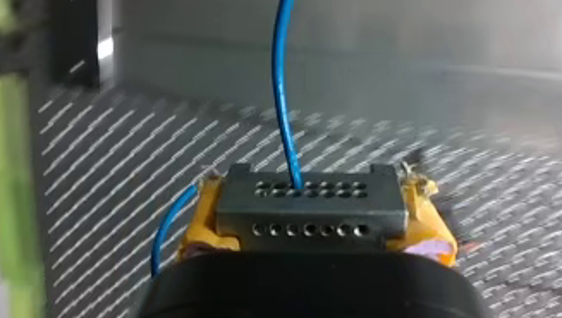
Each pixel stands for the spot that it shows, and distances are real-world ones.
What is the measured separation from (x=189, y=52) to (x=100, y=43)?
86mm

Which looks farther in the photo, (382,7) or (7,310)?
(7,310)

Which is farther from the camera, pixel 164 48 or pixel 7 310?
pixel 7 310

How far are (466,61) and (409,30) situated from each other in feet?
0.18

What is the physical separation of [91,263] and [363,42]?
14.59 inches

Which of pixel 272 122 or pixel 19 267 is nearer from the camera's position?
pixel 272 122

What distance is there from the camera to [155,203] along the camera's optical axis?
21.01 inches

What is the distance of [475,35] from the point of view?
0.42 metres

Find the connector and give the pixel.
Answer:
[308,212]

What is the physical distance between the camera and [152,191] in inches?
20.89

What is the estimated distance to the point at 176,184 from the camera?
0.52m

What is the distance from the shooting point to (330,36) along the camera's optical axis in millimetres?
449

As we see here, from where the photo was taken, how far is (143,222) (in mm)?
543

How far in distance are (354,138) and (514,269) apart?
0.20 m

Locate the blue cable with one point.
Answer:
[281, 66]

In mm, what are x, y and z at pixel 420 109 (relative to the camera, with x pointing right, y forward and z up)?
(122, 450, 44)

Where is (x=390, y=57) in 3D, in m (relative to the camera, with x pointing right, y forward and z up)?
(0.095, 0.443, 0.087)

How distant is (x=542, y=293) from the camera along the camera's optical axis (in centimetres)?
47.4

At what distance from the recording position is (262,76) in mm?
472
